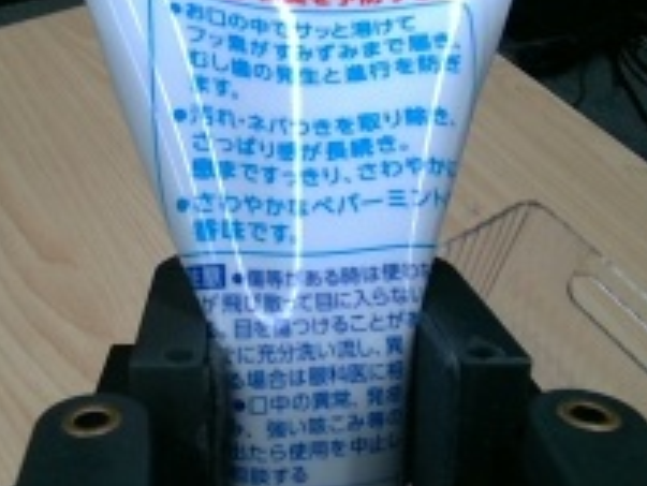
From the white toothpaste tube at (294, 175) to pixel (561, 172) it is 0.396 m.
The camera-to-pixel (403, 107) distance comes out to 0.083 m.
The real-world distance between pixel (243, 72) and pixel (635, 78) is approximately 1.833 m.
